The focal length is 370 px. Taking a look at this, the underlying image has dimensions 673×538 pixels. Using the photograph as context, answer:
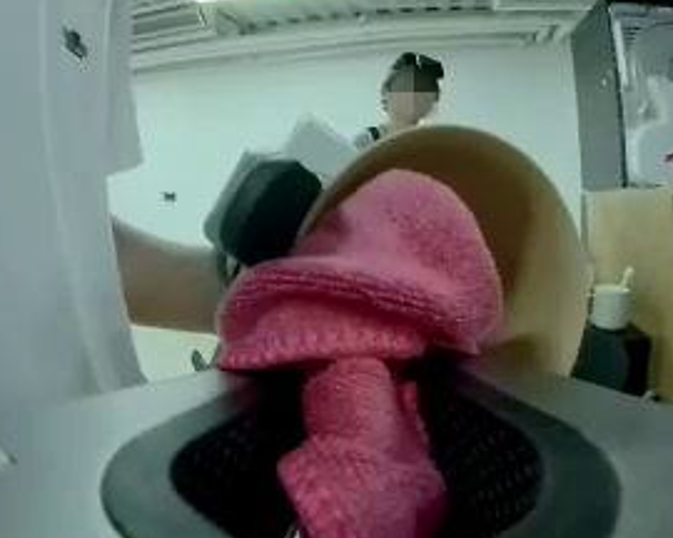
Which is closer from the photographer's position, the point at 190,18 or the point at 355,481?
the point at 355,481

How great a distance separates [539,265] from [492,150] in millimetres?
49

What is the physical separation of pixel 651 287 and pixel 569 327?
33.26 inches

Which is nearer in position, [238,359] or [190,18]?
[238,359]

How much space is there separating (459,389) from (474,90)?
346.7 cm

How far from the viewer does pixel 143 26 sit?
2.966 metres

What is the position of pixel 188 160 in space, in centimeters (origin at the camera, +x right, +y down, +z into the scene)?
(-160.8, -109.9, 381.3)

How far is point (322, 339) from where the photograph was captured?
93 mm

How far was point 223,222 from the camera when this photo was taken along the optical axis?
8.4 centimetres

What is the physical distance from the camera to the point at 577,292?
0.124 metres

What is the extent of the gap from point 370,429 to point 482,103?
345.3 cm

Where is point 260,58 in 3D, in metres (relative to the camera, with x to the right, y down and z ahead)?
(-0.812, -2.069, 3.364)

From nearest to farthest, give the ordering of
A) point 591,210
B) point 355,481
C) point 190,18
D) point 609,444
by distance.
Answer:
point 609,444, point 355,481, point 591,210, point 190,18

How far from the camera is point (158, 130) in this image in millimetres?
3846

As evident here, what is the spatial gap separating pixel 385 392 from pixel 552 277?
0.268 ft

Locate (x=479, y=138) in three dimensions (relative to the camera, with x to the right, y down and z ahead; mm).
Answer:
(46, -41, 111)

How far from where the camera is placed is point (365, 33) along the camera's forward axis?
283.7 cm

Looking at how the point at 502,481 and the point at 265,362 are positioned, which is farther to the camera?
the point at 265,362

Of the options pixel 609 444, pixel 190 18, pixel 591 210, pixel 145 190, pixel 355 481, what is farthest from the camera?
pixel 145 190

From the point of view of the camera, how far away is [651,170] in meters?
1.125

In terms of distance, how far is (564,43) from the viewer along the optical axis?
2602mm

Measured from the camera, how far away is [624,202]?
800 mm

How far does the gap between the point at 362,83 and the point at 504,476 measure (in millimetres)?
3543
